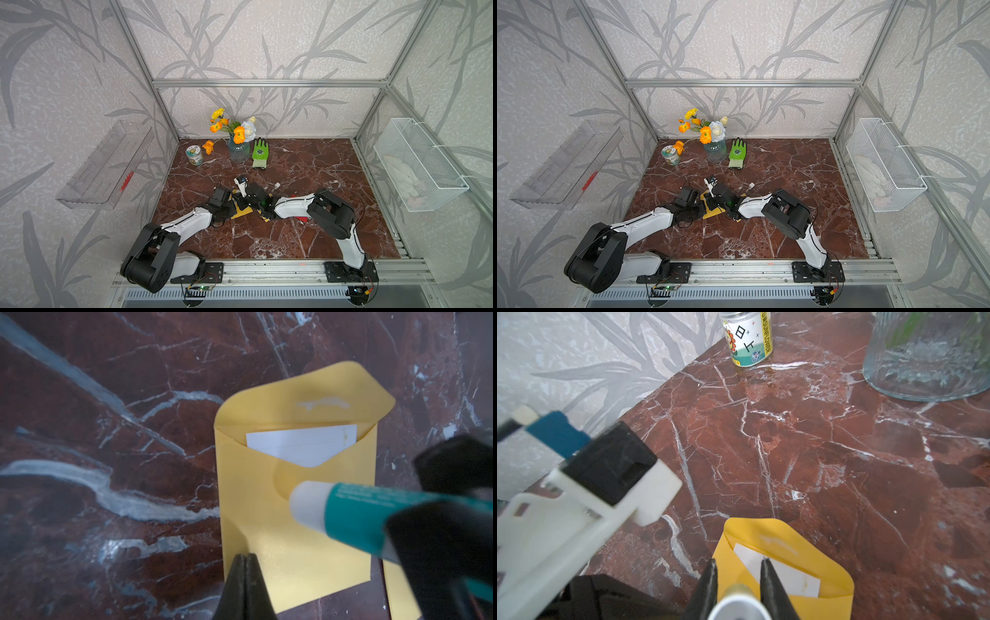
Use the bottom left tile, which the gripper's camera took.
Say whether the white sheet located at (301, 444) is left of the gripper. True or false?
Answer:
False.
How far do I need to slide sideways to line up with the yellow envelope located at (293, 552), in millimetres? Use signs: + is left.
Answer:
-30
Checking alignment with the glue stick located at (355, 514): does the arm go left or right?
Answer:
right
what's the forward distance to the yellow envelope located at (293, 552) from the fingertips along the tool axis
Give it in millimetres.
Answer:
12
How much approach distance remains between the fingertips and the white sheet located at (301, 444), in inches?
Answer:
1.4
